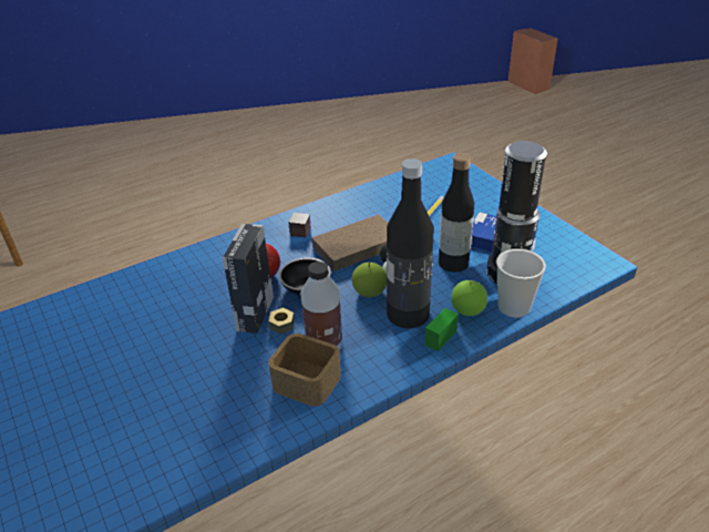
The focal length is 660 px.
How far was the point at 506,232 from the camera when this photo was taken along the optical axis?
114.3cm

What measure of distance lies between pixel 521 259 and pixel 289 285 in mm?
422

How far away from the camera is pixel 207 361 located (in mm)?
1088

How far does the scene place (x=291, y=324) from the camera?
1.136 metres

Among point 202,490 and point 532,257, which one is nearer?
point 202,490

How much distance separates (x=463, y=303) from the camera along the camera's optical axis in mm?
1120

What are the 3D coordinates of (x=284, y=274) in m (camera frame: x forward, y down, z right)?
(1.226, 0.015, -0.130)

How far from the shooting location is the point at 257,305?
1121 millimetres

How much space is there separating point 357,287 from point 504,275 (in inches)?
10.24

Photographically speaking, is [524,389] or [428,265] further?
[524,389]

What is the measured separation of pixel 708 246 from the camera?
2.590 meters

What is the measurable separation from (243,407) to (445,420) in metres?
1.076

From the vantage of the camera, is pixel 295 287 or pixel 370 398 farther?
pixel 295 287

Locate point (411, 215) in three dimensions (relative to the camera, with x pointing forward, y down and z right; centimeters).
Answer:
(100.9, -7.7, 8.8)

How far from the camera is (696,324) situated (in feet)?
7.368

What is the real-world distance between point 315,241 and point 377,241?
0.122 meters

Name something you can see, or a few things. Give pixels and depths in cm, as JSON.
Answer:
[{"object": "block", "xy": [441, 329], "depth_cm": 107.1}, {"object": "cup", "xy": [514, 287], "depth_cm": 109.7}, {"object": "box", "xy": [351, 242], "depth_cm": 129.3}]

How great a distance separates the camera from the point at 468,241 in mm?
1215
